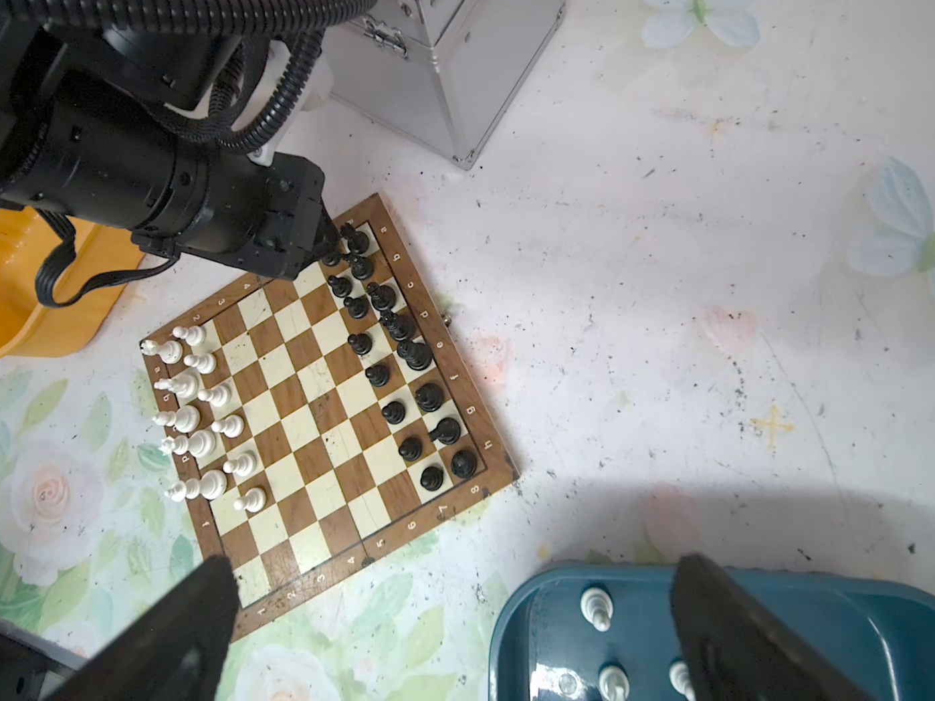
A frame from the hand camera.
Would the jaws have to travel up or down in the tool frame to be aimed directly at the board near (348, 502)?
The gripper should go down.
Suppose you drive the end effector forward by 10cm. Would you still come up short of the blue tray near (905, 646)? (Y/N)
N
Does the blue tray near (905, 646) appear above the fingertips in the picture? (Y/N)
N.
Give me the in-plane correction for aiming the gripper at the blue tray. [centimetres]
26.0cm to the right and 18.0cm down.
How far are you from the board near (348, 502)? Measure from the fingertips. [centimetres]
The board is 25.5cm away.
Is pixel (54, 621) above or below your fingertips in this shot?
In the shot, pixel (54, 621) is below the fingertips.
